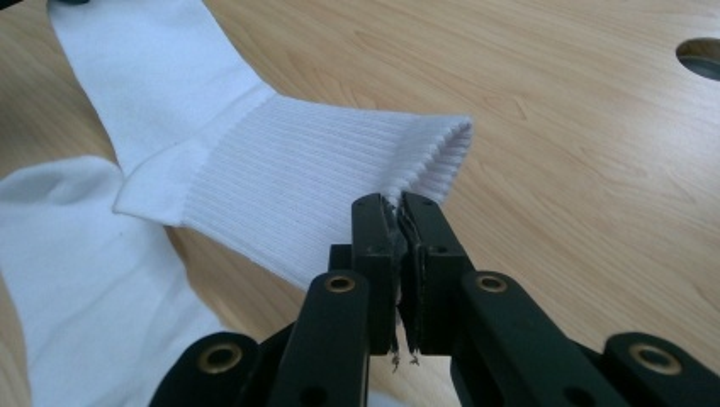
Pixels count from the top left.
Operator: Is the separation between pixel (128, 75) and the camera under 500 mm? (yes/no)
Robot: Yes
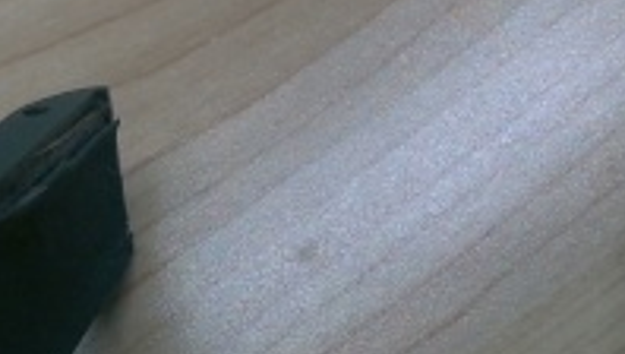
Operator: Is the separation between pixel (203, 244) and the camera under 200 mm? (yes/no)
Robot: Yes
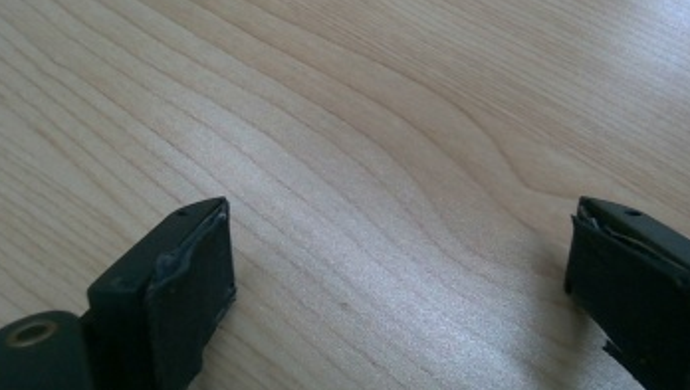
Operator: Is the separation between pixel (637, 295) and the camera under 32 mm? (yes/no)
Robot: No
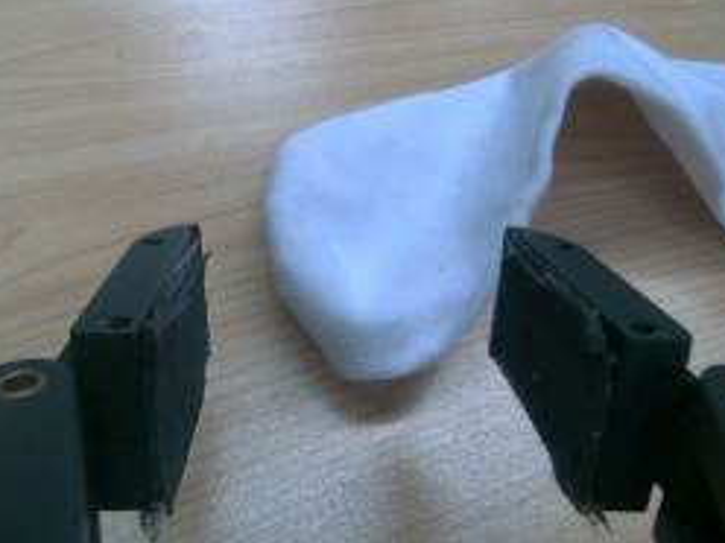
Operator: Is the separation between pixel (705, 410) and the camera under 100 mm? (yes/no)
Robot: Yes
